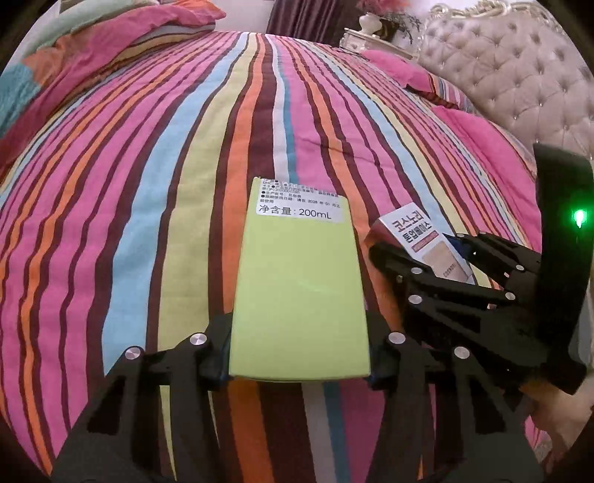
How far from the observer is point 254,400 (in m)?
0.096

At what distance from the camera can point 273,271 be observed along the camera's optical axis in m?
0.080

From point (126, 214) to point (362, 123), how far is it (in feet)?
0.990

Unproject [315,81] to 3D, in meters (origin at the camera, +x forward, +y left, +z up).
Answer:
(0.353, -0.035, 0.301)

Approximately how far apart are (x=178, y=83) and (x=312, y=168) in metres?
0.269

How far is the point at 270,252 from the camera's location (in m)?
0.084

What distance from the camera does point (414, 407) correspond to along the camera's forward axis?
4.3 cm

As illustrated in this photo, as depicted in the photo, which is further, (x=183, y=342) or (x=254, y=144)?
(x=254, y=144)

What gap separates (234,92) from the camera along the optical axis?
0.829ft

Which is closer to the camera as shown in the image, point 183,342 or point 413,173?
point 183,342

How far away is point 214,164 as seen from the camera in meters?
0.172

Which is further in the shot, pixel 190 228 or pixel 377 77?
pixel 377 77

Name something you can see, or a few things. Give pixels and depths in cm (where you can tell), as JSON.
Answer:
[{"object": "lime-green box", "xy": [297, 290], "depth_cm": 7.8}, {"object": "tufted headboard", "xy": [520, 93]}, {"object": "striped bedspread", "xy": [148, 185], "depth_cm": 14.7}, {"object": "vase", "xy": [371, 29]}, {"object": "white box", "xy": [419, 233], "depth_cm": 14.9}]

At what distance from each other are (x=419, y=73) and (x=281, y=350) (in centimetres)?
94.2

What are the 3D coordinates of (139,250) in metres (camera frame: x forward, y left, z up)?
(0.121, 0.101, -0.006)

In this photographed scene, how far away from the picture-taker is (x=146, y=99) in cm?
21.3

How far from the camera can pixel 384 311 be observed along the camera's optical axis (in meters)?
0.140
